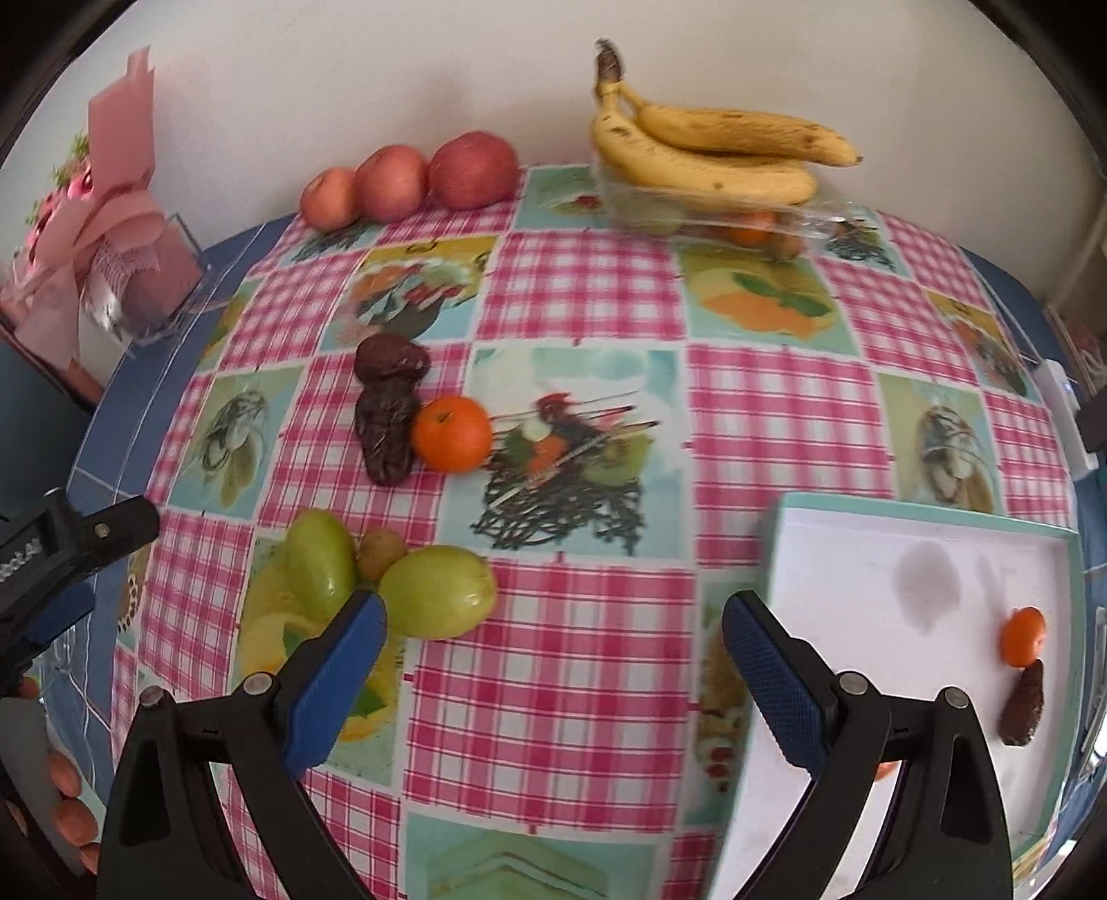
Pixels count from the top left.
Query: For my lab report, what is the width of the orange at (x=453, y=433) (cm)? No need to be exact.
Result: Maybe 4 cm.
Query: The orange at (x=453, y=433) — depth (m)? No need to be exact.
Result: 0.19 m from the camera.
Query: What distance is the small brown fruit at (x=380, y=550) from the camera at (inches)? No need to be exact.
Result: That's 7 in.
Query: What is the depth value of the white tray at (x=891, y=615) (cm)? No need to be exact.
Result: That's 15 cm.
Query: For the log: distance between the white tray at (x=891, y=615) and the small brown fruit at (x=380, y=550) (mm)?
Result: They're about 249 mm apart.
